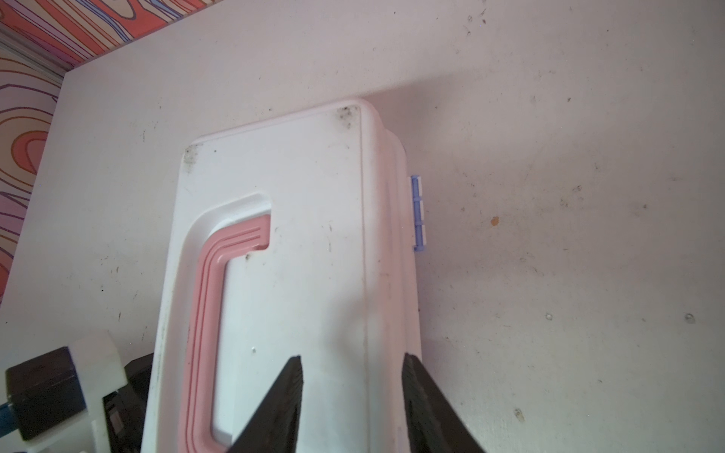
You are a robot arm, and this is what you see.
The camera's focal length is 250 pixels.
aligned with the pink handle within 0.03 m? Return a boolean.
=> False
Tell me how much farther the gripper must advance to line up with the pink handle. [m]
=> 0.067
